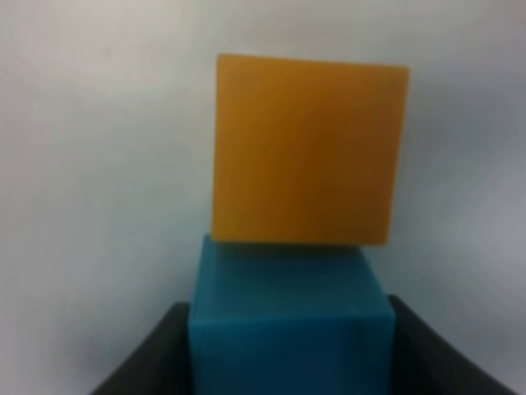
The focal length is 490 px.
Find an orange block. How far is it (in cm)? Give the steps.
Location: (309, 131)
Edge pixels: (216, 147), (396, 156)
Size in the image = √((396 - 216)² + (156 - 147)²) = 180 px
True size ≈ 4.2 cm
Depth = focal length · true size / size in the image = 490 · 4.2 / 180 = 11.4 cm
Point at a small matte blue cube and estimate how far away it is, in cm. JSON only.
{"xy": [289, 320], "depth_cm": 10.8}
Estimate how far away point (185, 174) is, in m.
0.15
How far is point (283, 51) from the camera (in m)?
0.14
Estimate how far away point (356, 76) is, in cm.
11.1
